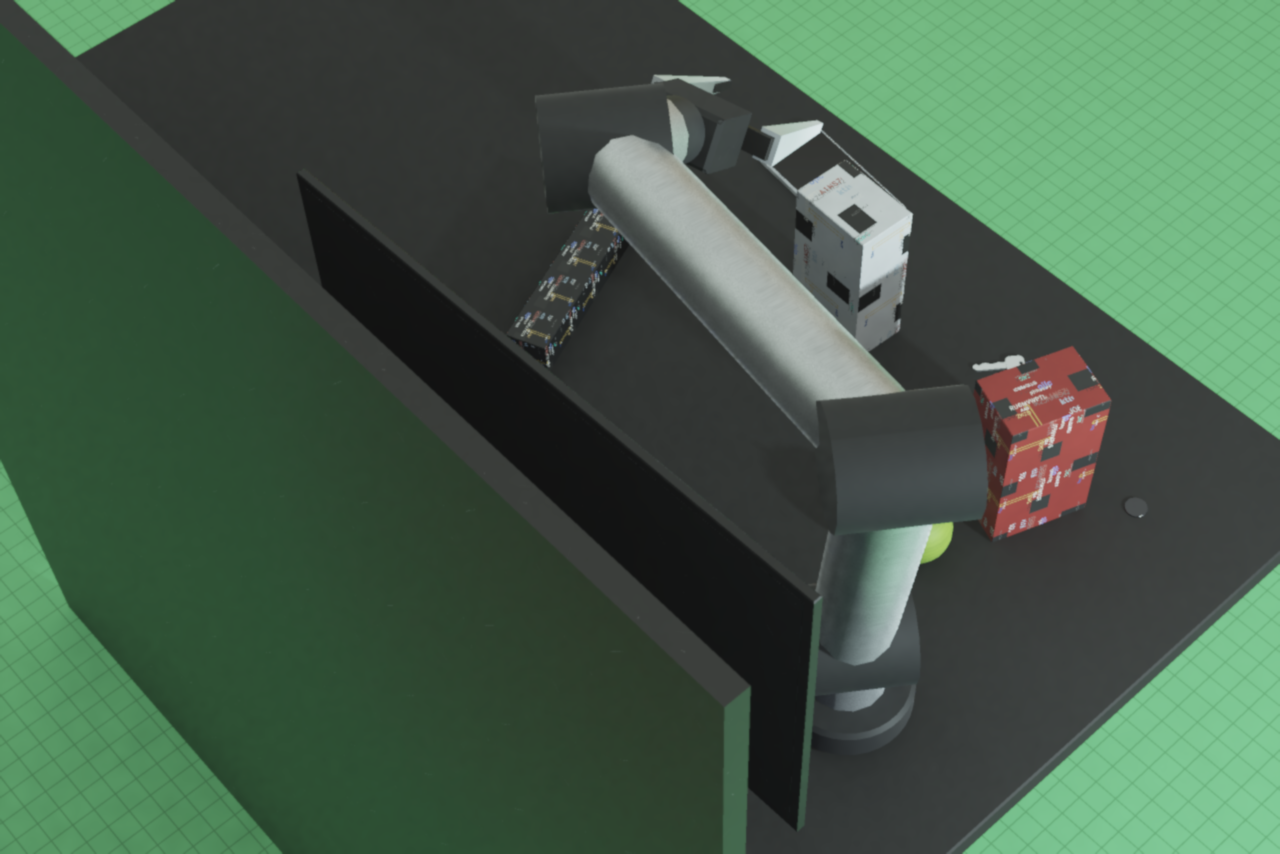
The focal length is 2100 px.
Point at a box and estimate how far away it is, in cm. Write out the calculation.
Pixel: (853, 252)
Edges: (794, 249), (906, 261)
Apparent span = √((906 - 794)² + (261 - 249)²) = 113 px
Real span ≈ 11.0 cm
Depth = focal length × real span / apparent span = 2100 × 11.0 / 113 = 204.4 cm
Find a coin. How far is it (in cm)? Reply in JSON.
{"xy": [1136, 507], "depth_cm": 194.3}
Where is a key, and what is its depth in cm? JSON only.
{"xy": [999, 365], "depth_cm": 204.5}
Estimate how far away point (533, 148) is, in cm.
224.1
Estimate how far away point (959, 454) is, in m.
1.374
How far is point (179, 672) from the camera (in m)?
2.543
